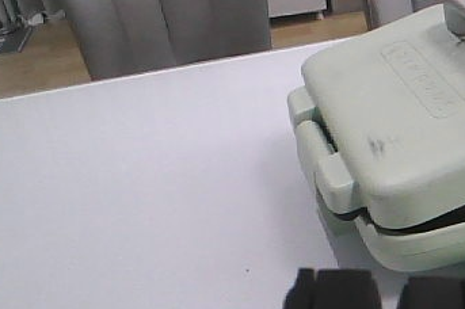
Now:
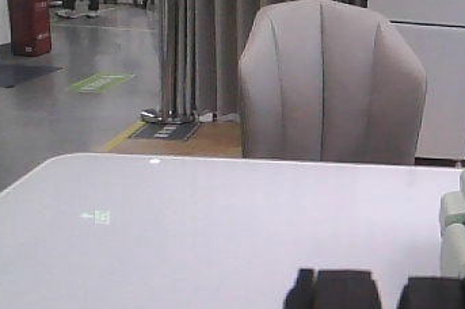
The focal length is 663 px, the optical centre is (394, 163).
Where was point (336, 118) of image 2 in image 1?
[176, 2]
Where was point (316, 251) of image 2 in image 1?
[182, 169]
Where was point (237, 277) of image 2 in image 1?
[109, 216]
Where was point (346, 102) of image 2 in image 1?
out of view
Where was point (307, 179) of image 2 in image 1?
[156, 92]
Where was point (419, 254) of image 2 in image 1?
[283, 147]
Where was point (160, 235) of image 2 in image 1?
[16, 191]
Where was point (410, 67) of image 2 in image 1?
out of view
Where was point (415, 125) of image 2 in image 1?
out of view
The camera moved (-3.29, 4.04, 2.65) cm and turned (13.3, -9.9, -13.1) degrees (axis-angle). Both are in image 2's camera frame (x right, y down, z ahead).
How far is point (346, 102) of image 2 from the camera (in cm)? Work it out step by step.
In image 1: out of view, so can't triangulate
Estimated depth ≈ 177.1 cm
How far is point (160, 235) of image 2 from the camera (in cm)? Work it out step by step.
In image 1: (16, 191)
Lens distortion: too large to triangulate
Estimated depth ≈ 64.9 cm
